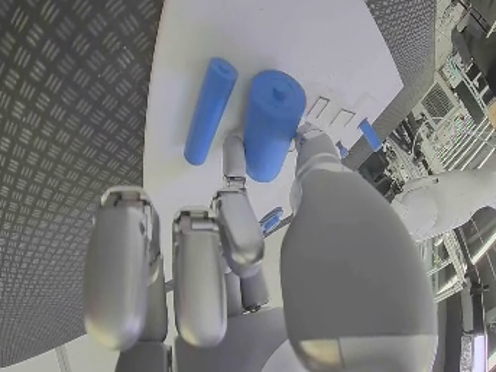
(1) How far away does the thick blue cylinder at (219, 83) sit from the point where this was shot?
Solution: Approximately 78 millimetres
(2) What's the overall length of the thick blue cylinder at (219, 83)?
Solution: Approximately 48 millimetres
